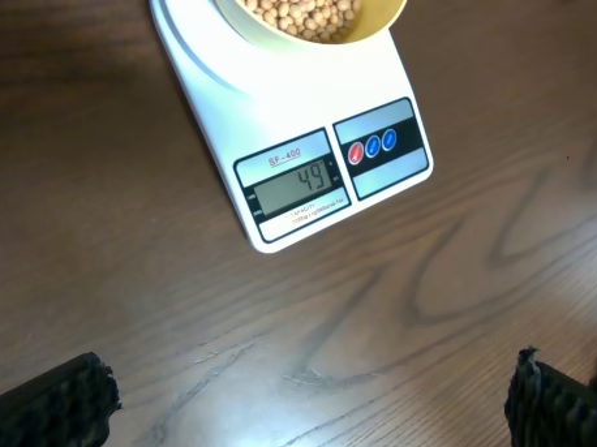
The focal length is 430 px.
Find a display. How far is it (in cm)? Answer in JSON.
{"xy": [304, 181], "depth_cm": 27.5}
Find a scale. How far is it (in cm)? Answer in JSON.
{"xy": [309, 119], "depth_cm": 27.4}
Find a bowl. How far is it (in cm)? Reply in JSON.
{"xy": [275, 39], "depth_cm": 21.3}
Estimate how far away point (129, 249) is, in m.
0.250
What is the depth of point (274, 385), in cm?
27.9
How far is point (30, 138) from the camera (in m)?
0.233
